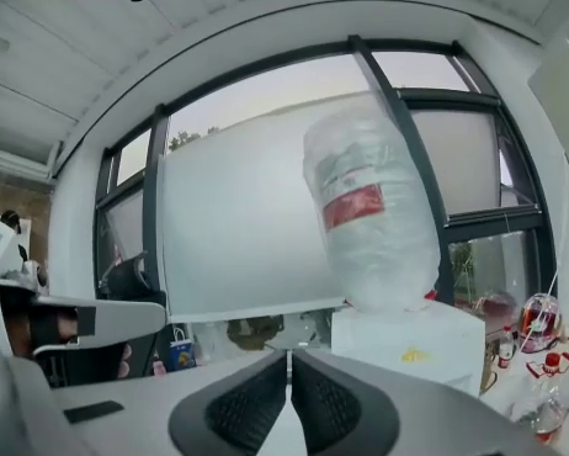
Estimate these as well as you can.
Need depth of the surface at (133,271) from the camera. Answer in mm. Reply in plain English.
Its depth is about 591mm.
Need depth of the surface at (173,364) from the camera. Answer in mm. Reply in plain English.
Its depth is about 788mm.
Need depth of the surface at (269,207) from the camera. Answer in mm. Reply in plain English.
Its depth is about 1040mm.
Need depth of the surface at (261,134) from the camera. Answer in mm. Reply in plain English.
Its depth is about 1138mm.
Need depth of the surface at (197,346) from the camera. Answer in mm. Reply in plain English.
Its depth is about 1091mm.
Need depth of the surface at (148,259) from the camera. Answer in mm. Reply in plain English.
Its depth is about 1115mm.
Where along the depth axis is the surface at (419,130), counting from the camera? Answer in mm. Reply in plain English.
Estimated at 935mm.
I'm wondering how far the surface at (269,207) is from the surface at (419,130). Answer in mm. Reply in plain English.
Around 1028mm.
